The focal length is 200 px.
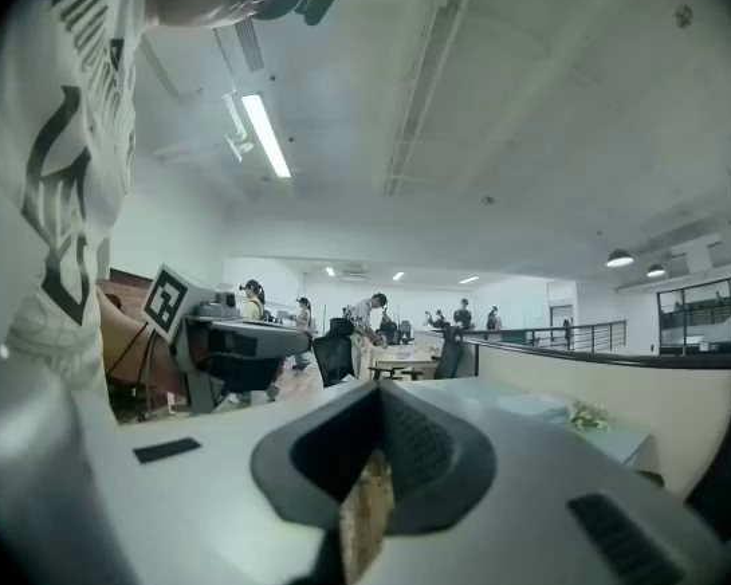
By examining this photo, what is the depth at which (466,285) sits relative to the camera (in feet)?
16.072

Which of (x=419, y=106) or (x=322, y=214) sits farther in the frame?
(x=322, y=214)

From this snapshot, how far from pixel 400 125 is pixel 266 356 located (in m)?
2.653

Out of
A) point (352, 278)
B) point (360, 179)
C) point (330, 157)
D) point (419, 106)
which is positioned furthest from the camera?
point (352, 278)

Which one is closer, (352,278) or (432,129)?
(432,129)

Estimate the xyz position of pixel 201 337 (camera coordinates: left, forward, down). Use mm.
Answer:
(183, 193, 52)

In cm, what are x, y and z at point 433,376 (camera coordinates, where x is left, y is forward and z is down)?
(-71.4, 199.8, 90.1)

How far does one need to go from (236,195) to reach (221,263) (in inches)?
51.05

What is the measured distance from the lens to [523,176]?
2564 millimetres

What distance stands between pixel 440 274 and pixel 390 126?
370.1 cm

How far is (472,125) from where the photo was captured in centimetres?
187.6

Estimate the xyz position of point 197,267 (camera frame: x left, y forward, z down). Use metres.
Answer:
(2.706, 2.747, -0.358)

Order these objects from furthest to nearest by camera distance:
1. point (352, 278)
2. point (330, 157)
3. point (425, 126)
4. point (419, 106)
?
point (352, 278) → point (330, 157) → point (425, 126) → point (419, 106)

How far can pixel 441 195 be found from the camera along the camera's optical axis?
10.931 feet

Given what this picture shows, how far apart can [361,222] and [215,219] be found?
263.6 centimetres

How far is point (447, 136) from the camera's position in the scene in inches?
83.07

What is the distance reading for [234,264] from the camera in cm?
356.6

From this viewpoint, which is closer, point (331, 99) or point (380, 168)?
point (331, 99)

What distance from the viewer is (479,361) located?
1.550 m

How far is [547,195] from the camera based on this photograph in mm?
2735

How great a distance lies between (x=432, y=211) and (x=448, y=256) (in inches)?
35.02

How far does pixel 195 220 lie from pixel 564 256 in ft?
23.679

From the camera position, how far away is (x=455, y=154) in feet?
7.904
